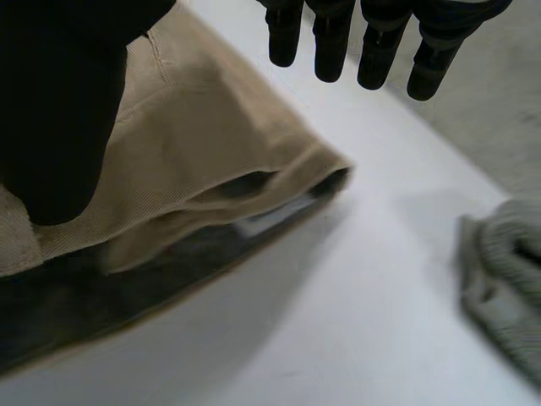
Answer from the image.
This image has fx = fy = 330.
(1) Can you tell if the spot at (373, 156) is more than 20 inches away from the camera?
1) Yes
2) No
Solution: 2)
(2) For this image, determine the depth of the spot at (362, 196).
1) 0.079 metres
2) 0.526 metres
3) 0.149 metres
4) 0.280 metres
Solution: 4)
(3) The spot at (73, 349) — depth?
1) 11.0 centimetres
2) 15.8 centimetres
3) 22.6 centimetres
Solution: 1)
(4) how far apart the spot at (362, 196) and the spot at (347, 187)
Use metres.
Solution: 0.016 metres.
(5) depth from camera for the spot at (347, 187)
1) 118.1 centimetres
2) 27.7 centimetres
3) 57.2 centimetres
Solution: 2)
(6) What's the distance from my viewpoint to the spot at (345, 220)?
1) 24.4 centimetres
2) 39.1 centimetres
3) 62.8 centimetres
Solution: 1)
